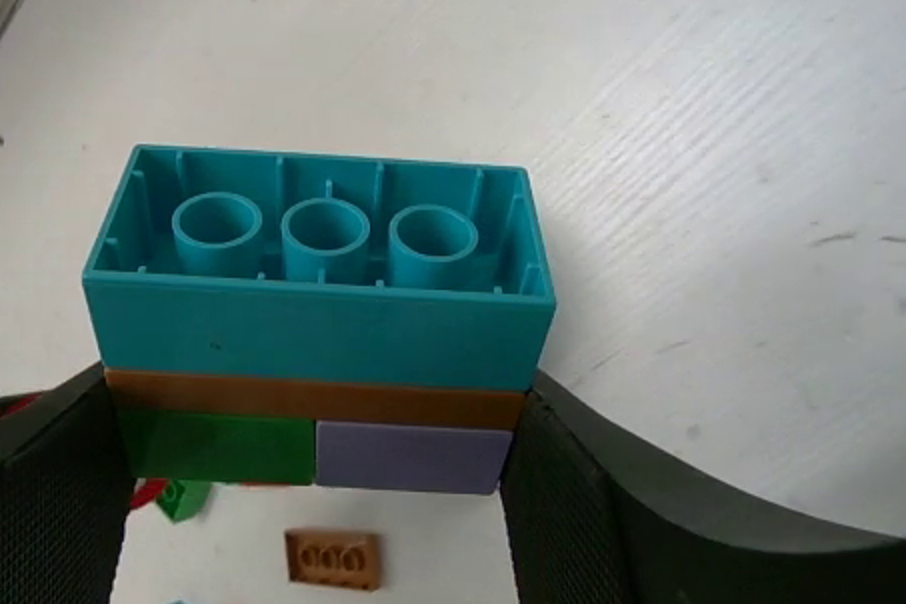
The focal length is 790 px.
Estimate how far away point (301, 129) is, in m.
0.496
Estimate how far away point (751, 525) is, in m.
0.070
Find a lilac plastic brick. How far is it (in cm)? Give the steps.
Location: (361, 455)
Edges: (317, 453), (503, 463)
Apparent size = √((503 − 317)² + (463 − 453)²) = 186 px
True size ≈ 3.1 cm
Depth = focal length × true size / apparent size = 790 × 3.1 / 186 = 13.2 cm
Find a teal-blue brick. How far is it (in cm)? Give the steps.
Location: (467, 331)
Edges: (91, 254), (551, 280)
Apparent size = √((551 − 91)² + (280 − 254)²) = 461 px
True size ≈ 6.5 cm
Depth = focal length × true size / apparent size = 790 × 6.5 / 461 = 11.1 cm
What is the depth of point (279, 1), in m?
0.507
